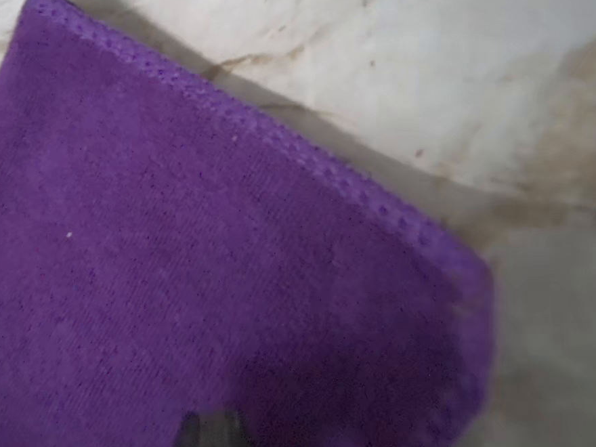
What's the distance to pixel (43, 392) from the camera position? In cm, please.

12.1 cm

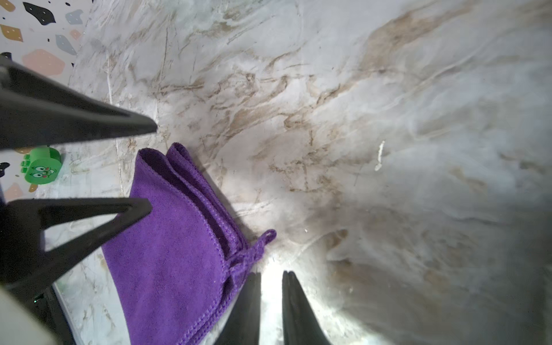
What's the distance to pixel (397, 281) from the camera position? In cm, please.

10.4 cm

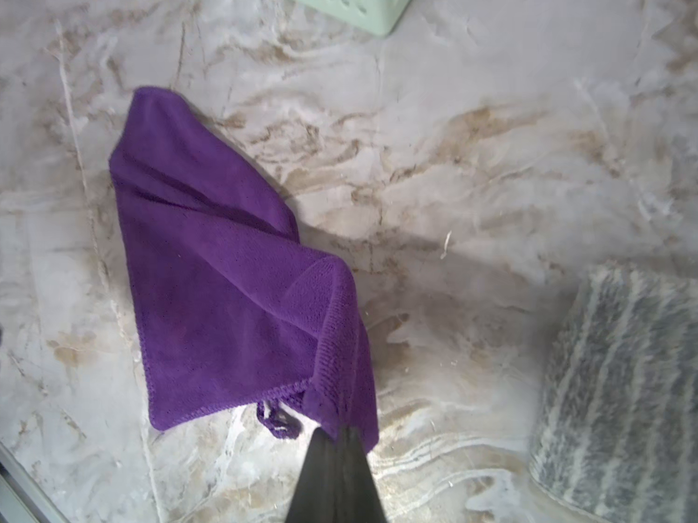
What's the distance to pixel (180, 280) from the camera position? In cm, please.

23.6 cm

